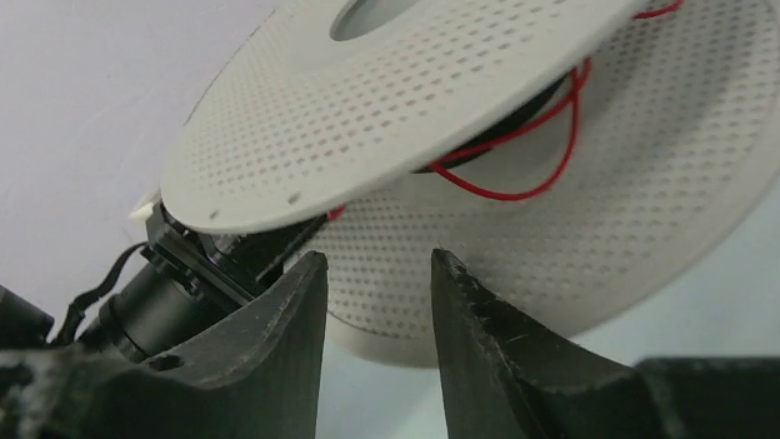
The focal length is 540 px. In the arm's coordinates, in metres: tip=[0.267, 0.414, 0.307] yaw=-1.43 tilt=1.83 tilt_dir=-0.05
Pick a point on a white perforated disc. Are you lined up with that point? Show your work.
White perforated disc: at (701, 89)
Going straight down, the gripper lands at: (378, 262)
Offset right in the picture ≈ 0.095 m
Offset up in the picture ≈ 0.022 m
Picture right, in the arm's axes = (cos(yaw), sin(yaw)) = (cos(-1.43), sin(-1.43)) = (0.140, -0.990)
Picture up, in the arm's axes = (-sin(yaw), cos(yaw)) = (0.990, 0.140)
Move = offset right × picture right + offset up × picture up = 0.095 × (0.140, -0.990) + 0.022 × (0.990, 0.140) = (0.035, -0.091) m
Goal = tip + move = (0.267, 0.414) + (0.035, -0.091) = (0.302, 0.323) m
Distance to move = √(0.035² + (-0.091)²) = 0.097 m
Lined up (within 0.02 m)? 0.097 ≥ 0.02, so no
